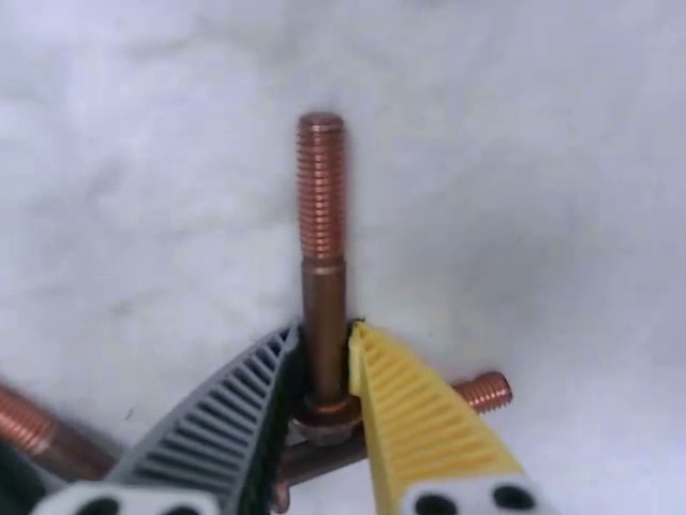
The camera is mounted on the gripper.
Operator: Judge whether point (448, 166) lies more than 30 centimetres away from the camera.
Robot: no
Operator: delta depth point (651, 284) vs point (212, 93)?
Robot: roughly 3.1 centimetres
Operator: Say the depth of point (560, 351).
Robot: roughly 13.3 centimetres
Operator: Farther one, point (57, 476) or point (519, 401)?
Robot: point (519, 401)
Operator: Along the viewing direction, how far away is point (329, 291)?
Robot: roughly 11.4 centimetres
